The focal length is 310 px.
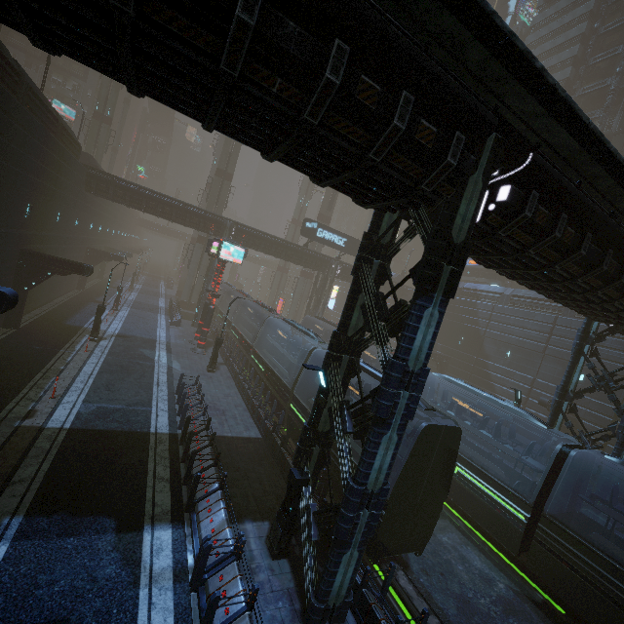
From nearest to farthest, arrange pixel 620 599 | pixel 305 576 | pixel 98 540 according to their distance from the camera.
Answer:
pixel 98 540 → pixel 305 576 → pixel 620 599

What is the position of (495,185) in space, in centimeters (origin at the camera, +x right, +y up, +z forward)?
(427, 294, 725)

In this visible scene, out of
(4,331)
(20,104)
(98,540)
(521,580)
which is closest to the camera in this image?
(98,540)

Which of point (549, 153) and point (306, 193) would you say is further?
point (306, 193)

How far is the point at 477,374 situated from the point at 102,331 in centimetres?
3528

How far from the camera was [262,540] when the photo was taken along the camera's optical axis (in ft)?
30.9

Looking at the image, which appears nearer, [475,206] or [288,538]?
[475,206]

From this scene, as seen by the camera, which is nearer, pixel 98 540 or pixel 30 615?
pixel 30 615

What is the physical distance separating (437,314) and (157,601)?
8.98m

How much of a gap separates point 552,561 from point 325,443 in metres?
9.68

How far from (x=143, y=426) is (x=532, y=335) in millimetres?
32567

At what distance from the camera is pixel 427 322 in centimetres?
696

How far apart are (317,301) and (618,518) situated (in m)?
31.9

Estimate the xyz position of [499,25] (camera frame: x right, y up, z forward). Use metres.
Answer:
(2.67, 4.08, 4.45)

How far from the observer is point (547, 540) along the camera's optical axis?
1141cm

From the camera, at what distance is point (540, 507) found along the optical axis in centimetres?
1231

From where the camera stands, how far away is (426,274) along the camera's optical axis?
6703mm

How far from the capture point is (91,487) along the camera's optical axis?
30.9ft

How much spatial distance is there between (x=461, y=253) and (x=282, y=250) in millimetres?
30197

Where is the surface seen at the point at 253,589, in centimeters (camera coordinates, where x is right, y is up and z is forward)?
(-125, -588, 661)

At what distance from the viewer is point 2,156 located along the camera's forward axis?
14102 millimetres

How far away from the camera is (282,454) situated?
13242mm

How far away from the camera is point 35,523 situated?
7867 millimetres
